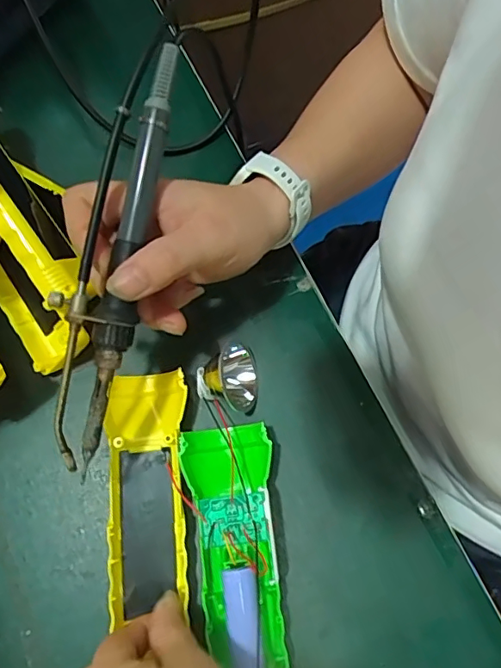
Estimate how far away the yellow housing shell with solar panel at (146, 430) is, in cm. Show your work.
Edges: (118, 376), (122, 626)
Physical size across the line of sight ≈ 14.6 cm
Apparent size = √((122 − 118)² + (626 − 376)²) = 250 px
Focal length ≈ 520 px
Distance from the camera = focal length × physical size / apparent size = 520 × 14.6 / 250 = 30.4 cm
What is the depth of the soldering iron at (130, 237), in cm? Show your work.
Edges: (159, 55), (100, 437)
Physical size across the line of sight ≈ 19.1 cm
Apparent size = √((159 − 100)² + (437 − 55)²) = 387 px
Distance from the camera = focal length × physical size / apparent size = 520 × 19.1 / 387 = 25.7 cm
